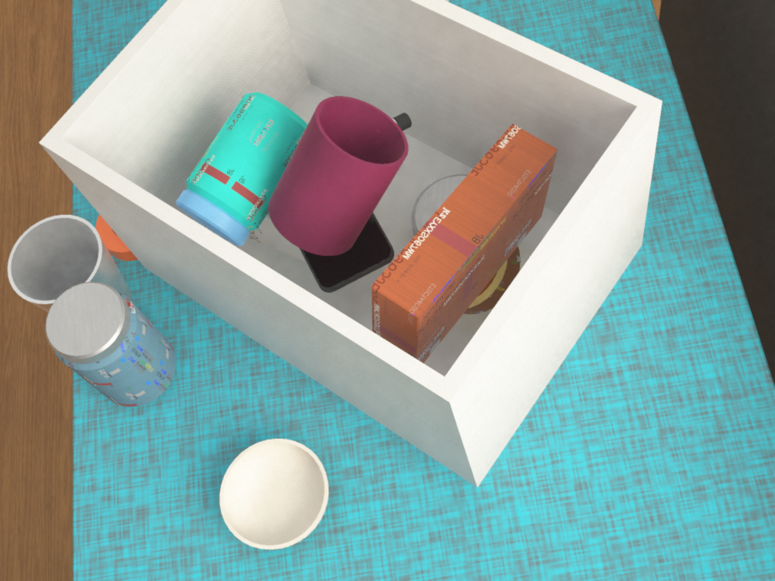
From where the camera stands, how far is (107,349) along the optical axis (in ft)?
2.684

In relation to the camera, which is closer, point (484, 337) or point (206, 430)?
point (484, 337)

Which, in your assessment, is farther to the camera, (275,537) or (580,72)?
(275,537)

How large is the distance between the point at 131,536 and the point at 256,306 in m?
0.245

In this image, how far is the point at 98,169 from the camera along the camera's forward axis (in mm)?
764

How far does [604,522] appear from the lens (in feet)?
2.677

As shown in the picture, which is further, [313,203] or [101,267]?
[101,267]

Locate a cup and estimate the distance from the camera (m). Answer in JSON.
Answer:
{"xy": [60, 260], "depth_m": 0.941}

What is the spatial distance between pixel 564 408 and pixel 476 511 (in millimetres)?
113

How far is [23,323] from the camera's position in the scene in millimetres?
1860

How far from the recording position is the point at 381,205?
96.5cm

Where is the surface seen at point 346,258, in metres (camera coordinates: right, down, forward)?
(-0.034, -0.027, 0.857)

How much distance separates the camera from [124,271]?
3.225ft

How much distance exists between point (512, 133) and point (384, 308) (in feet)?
0.556

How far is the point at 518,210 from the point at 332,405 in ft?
0.824

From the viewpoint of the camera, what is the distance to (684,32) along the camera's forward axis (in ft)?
4.270

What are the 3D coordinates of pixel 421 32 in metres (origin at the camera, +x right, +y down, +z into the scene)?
(0.027, -0.204, 0.814)

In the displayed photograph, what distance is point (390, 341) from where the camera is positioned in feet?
2.474
